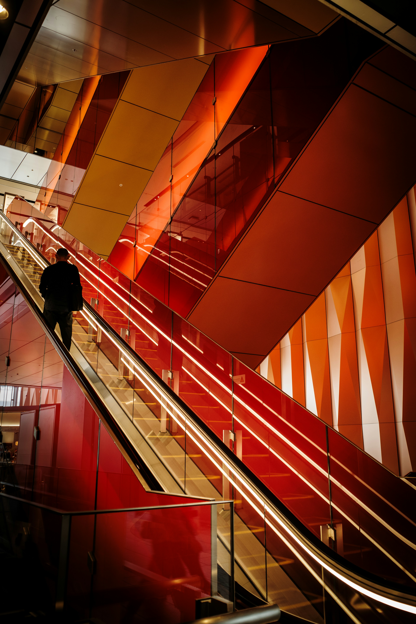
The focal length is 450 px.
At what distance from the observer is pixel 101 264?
28.5 ft

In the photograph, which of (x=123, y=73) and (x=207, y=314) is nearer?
(x=207, y=314)

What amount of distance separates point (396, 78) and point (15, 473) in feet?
21.8

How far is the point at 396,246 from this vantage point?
8.51 metres

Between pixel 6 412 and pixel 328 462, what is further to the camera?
pixel 6 412

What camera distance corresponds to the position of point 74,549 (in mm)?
2244

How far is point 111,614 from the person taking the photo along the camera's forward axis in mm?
2322

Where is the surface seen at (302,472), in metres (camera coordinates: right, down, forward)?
(0.96, 1.62, 4.59)

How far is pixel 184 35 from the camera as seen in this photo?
5676 millimetres

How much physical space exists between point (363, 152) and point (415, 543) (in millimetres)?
4622

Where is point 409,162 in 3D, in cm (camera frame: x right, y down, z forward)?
(276, -205, 622)

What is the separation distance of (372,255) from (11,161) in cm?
1284

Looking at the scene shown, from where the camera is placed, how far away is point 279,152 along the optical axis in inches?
248

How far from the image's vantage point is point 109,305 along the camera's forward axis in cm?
815

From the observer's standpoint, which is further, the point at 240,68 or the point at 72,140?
the point at 72,140

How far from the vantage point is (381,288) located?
880 centimetres

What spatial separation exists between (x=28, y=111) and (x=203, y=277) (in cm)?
1069

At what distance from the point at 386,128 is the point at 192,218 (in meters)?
4.01

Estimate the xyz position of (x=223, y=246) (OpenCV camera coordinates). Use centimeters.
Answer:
(25, -103, 719)

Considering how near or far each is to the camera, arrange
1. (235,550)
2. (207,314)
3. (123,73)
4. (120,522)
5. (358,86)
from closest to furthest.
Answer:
(120,522) → (235,550) → (358,86) → (207,314) → (123,73)

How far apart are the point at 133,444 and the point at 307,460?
5.74 ft

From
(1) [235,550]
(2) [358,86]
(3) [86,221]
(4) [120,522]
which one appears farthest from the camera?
(3) [86,221]

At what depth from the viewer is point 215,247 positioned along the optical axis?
24.6 ft
